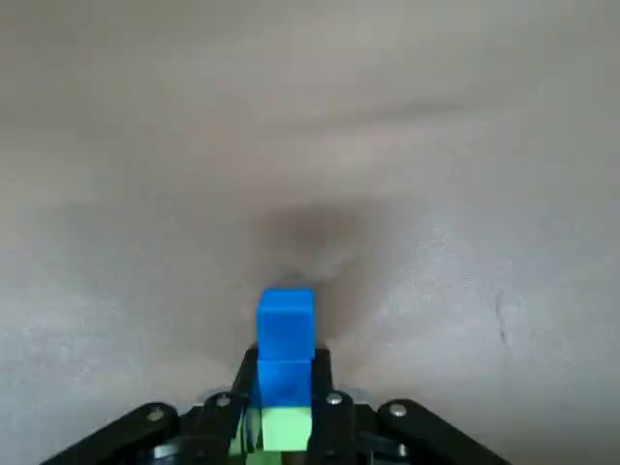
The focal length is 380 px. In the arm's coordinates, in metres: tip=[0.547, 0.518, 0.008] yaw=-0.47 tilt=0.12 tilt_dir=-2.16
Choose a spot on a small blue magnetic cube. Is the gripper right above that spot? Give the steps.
Small blue magnetic cube: pixel (286, 314)
Spot straight below the gripper: (290, 365)
Gap right in the image ≈ 0.000 m
Gap up in the image ≈ 0.030 m
Image right, in the arm's axes = (cos(yaw), sin(yaw)) = (cos(-0.47), sin(-0.47)) = (0.892, -0.453)
Image up, in the arm's axes = (-sin(yaw), cos(yaw)) = (0.453, 0.892)
Move = gap right × image right + gap up × image up = 0.000 × (0.892, -0.453) + 0.030 × (0.453, 0.892) = (0.014, 0.027) m
Goal = tip + move = (0.547, 0.518) + (0.014, 0.027) = (0.561, 0.545) m
Distance to move = √(0.014² + 0.027²) = 0.030 m
Lined up (within 0.02 m)? 0.030 ≥ 0.02, so no
